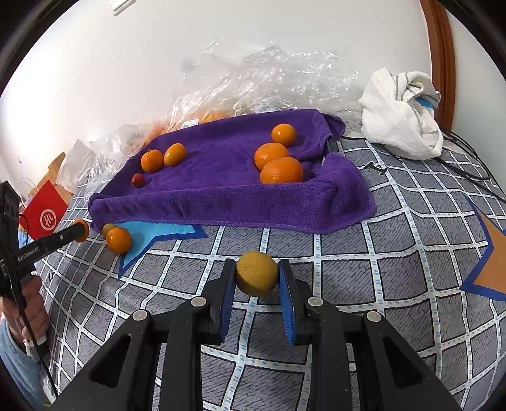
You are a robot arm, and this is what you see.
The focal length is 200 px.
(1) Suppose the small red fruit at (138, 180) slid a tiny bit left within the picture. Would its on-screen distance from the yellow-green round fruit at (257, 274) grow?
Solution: yes
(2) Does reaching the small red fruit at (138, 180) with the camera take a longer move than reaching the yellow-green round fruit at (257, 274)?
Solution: yes
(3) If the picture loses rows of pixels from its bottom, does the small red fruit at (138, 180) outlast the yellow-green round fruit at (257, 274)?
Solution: yes
